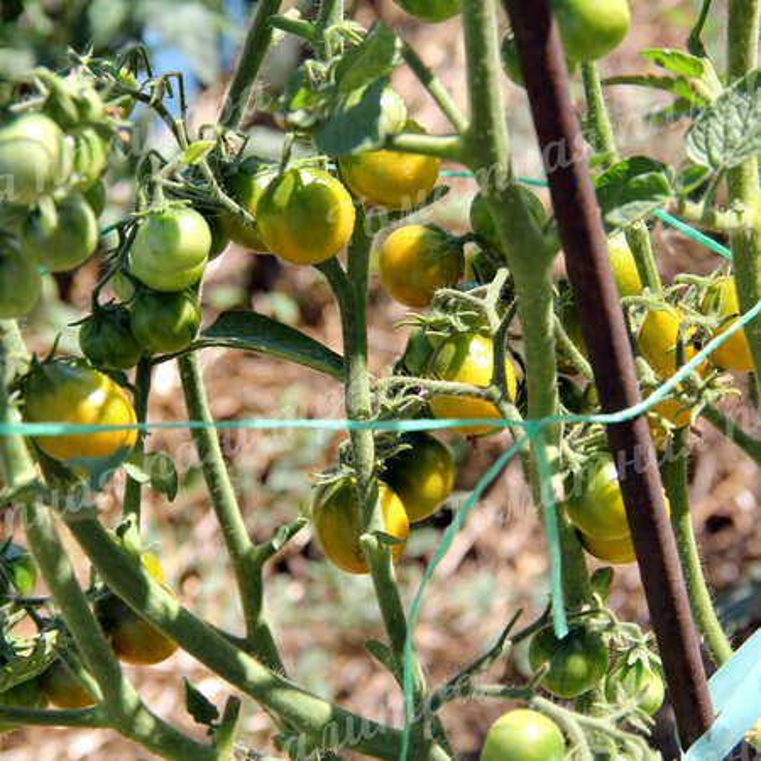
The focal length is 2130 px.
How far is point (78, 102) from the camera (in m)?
0.62
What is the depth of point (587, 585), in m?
0.74
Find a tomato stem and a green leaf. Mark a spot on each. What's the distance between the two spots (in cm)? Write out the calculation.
Tomato stem: at (692, 552), depth ≈ 79.0 cm
Green leaf: at (271, 340), depth ≈ 77.7 cm
Offset across the image ≈ 17.4 cm
Depth offset = 79.0 - 77.7 = 1.3 cm
Straight-line distance = √(offset across the image² + depth offset²) = √(17.4² + 1.3²) = 17.4 cm
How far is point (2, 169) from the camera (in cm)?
59.7
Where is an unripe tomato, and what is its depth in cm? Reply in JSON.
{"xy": [78, 410], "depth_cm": 66.2}
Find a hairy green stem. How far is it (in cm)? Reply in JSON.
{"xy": [229, 518], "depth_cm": 79.3}
